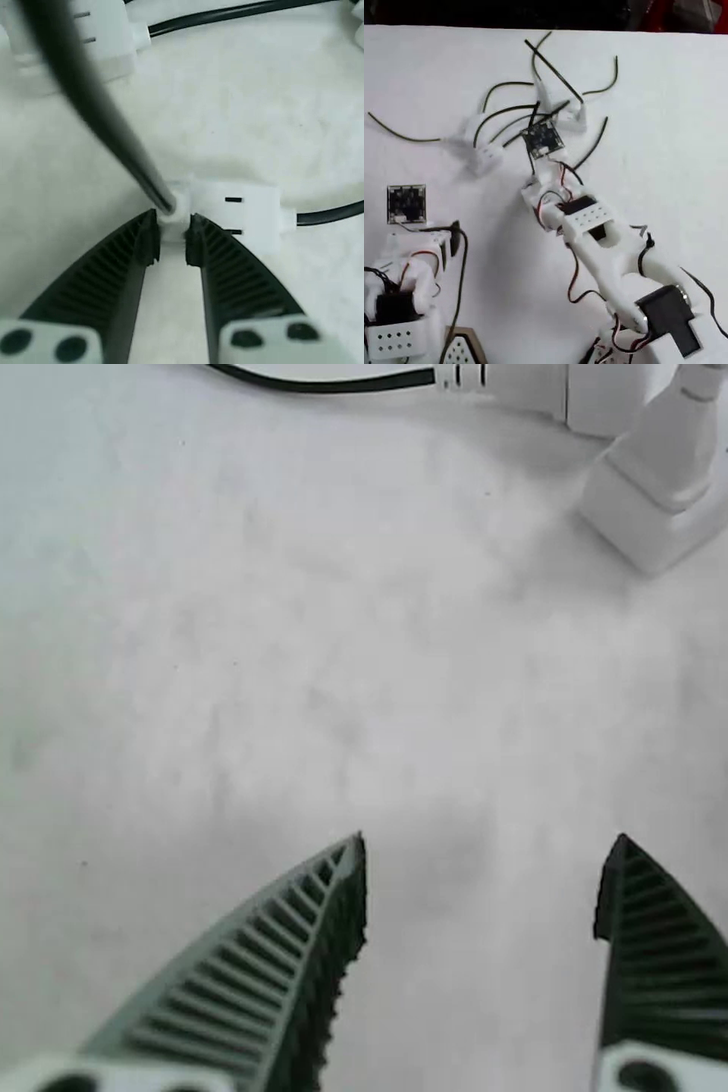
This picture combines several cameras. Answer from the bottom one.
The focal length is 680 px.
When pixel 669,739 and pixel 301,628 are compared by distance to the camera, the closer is pixel 669,739.
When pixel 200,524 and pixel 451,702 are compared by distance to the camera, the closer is pixel 451,702.
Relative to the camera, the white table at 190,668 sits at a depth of 18 cm.
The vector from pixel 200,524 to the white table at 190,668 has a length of 5 cm.
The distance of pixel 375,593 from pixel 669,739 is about 8 cm.
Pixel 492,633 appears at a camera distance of 18 cm.
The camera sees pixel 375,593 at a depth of 19 cm.
